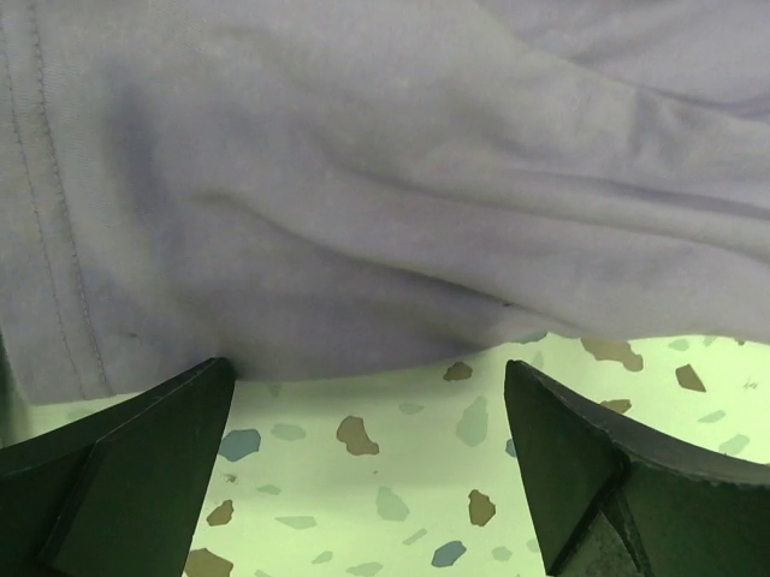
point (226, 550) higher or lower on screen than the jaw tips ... lower
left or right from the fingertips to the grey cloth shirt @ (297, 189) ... left
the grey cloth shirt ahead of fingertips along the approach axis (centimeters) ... 3.2
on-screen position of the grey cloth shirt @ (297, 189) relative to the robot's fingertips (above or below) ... above
